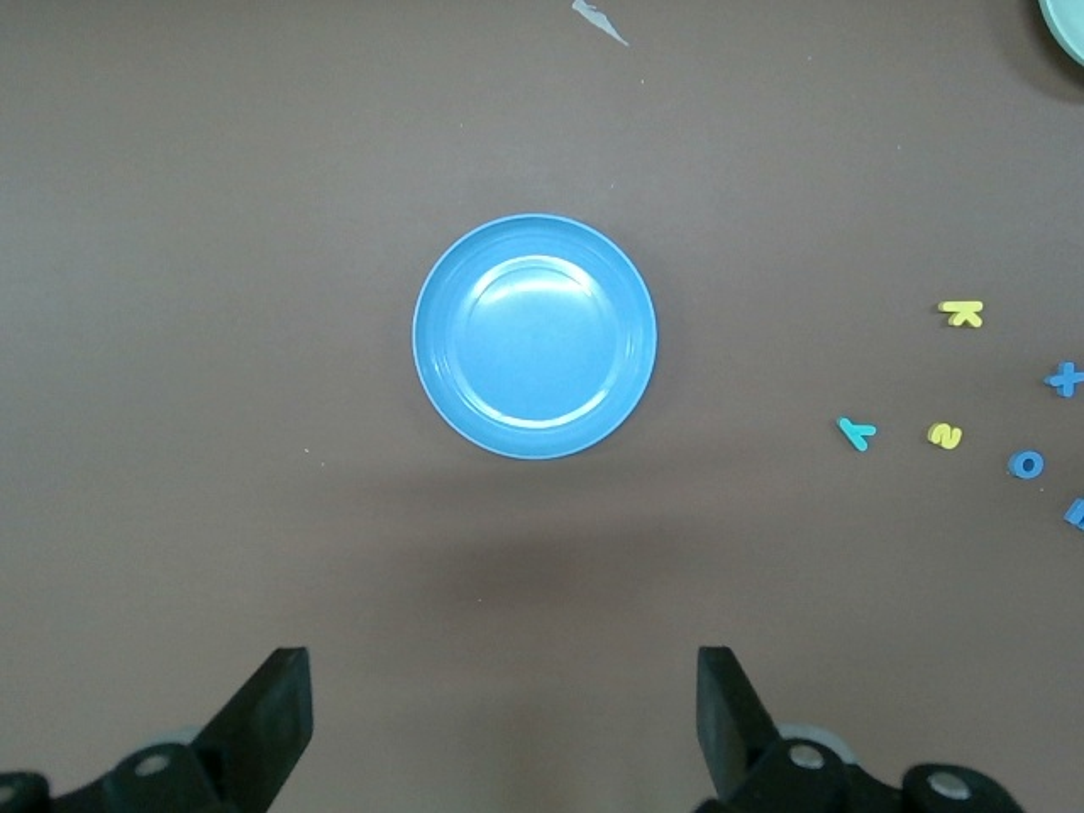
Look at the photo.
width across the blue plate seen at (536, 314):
19.6 centimeters
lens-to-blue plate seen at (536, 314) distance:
54.5 centimeters
